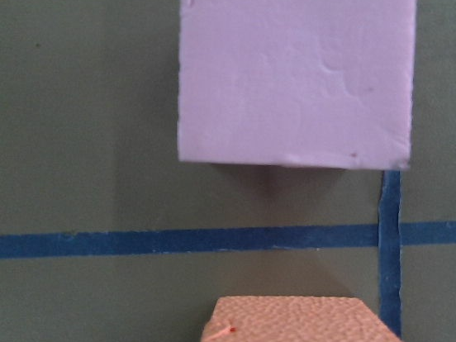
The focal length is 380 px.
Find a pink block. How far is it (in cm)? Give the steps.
Pixel: (296, 67)
Edge pixels: (179, 68), (413, 73)
Span in pixels = sqrt((413 - 179)**2 + (73 - 68)**2) = 234 px
Real span ~ 6.2 cm
Distance from the camera = focal length * real span / span in pixels = 380 * 6.2 / 234 = 10.1 cm
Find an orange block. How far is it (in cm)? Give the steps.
Pixel: (306, 339)
Edge pixels: (202, 333), (394, 333)
Span in pixels = 394 - 202 = 192 px
Real span ~ 6.0 cm
Distance from the camera = focal length * real span / span in pixels = 380 * 6.0 / 192 = 11.9 cm
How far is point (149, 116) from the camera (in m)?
0.159
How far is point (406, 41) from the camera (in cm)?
10.2
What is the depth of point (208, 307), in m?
0.163
